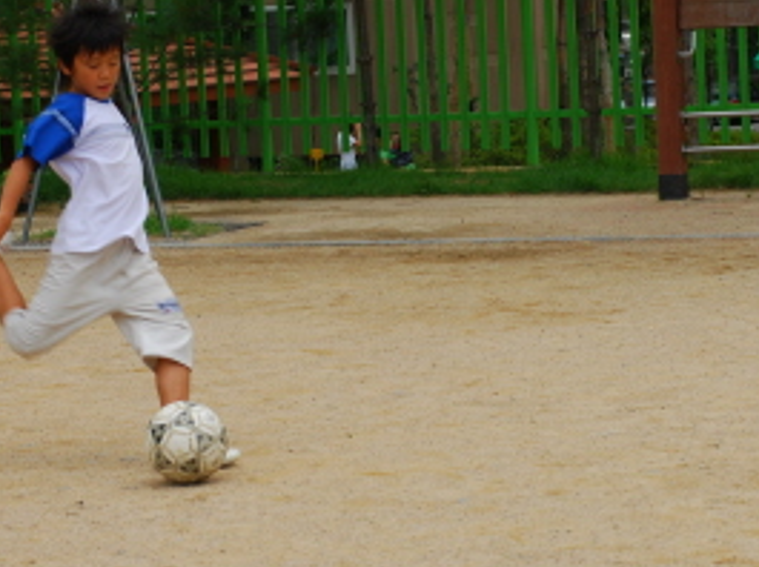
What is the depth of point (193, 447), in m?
6.043
